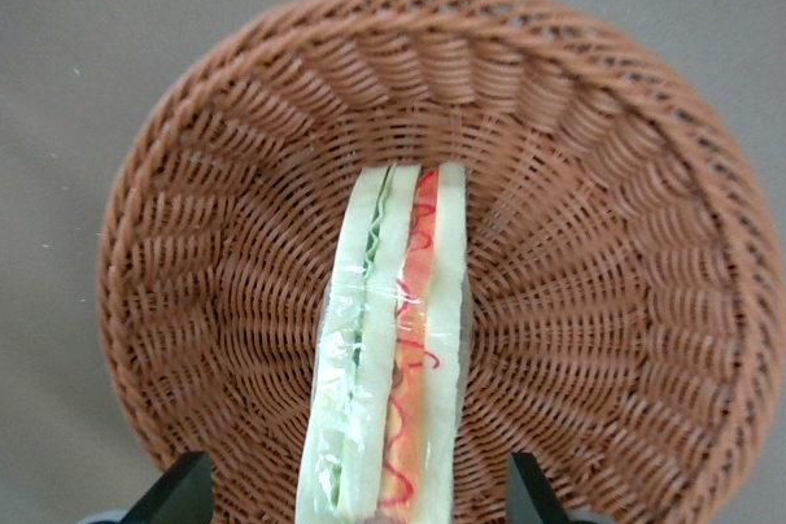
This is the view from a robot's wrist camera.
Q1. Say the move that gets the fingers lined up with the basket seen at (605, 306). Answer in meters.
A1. 0.110 right, then 0.036 up

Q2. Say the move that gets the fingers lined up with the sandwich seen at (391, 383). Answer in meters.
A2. 0.009 right, then 0.024 up

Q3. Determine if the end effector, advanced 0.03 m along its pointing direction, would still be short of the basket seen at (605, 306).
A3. yes

